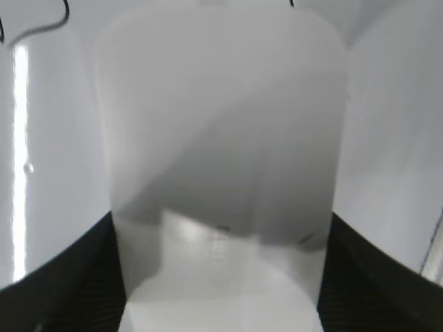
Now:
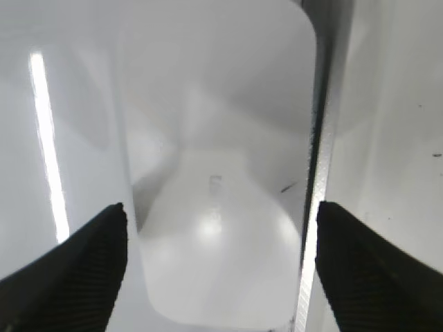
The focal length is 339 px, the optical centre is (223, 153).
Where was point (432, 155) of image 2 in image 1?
out of view
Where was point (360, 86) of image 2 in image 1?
out of view
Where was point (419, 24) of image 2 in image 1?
out of view
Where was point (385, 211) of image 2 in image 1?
out of view
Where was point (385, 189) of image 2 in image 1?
out of view
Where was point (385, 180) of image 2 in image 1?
out of view
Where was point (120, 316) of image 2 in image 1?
out of view
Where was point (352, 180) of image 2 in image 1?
out of view
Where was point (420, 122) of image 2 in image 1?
out of view
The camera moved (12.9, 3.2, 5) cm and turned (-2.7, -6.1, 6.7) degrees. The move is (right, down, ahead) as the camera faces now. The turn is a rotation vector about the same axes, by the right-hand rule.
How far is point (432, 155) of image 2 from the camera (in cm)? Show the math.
Same point in image 1: out of view, so can't triangulate
Depth ≈ 14.4 cm
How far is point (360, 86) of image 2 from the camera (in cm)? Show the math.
Same point in image 1: out of view, so can't triangulate
Depth ≈ 13.6 cm
